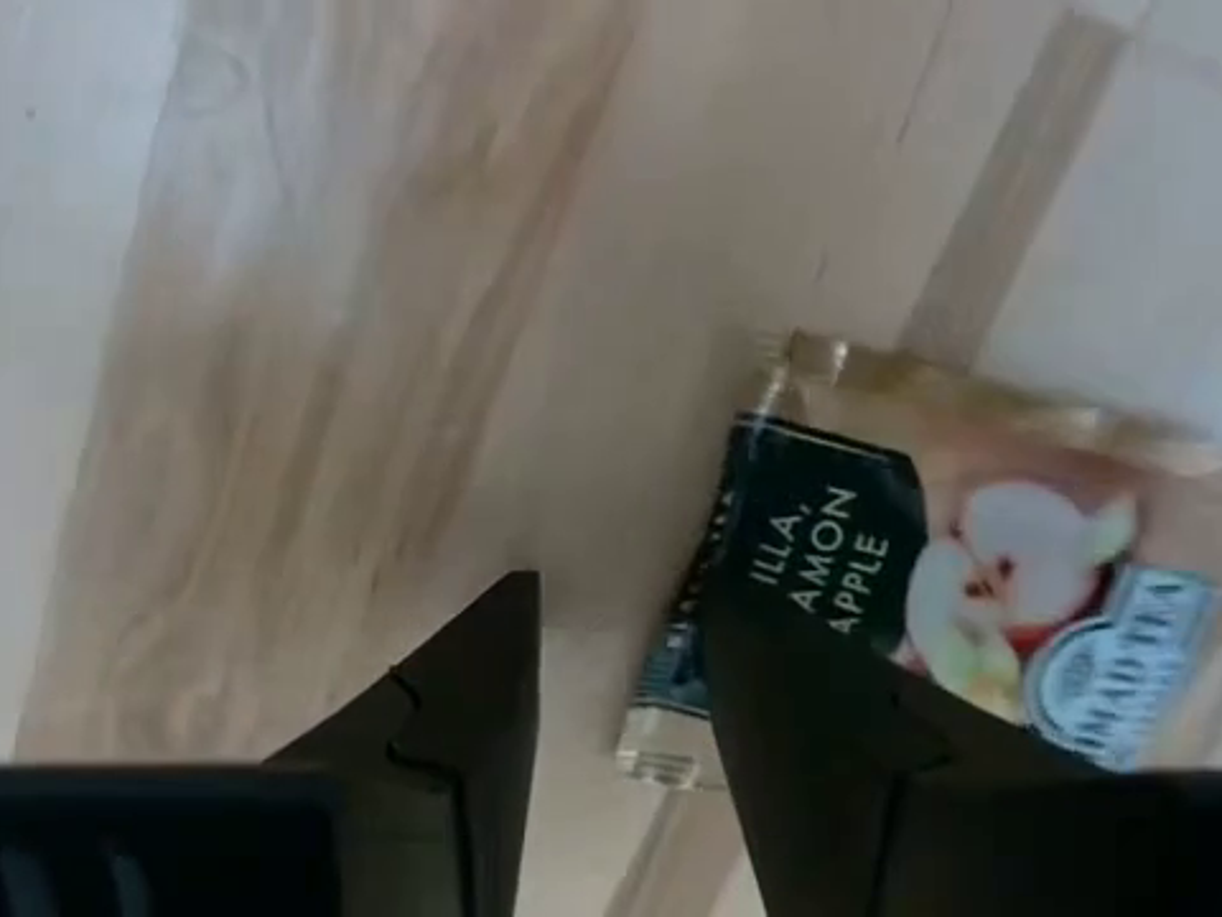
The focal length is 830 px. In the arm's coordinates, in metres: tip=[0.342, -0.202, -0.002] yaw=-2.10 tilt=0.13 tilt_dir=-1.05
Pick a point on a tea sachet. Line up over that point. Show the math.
Tea sachet: at (927, 599)
Spot straight below the gripper: (623, 601)
Gap right in the image ≈ 0.038 m
Gap up in the image ≈ 0.002 m
Image right, in the arm's axes = (cos(yaw), sin(yaw)) = (cos(-2.10), sin(-2.10)) = (-0.505, -0.863)
Image up, in the arm's axes = (-sin(yaw), cos(yaw)) = (0.863, -0.505)
Move = gap right · image right + gap up · image up = 0.038 · (-0.505, -0.863) + 0.002 · (0.863, -0.505) = (-0.017, -0.034) m
Target = tip + move = (0.342, -0.202) + (-0.017, -0.034) = (0.325, -0.236) m
Length of the move = √((-0.017)² + (-0.034)²) = 0.038 m
Lined up before moving (within 0.02 m)? 0.038 ≥ 0.02, so no
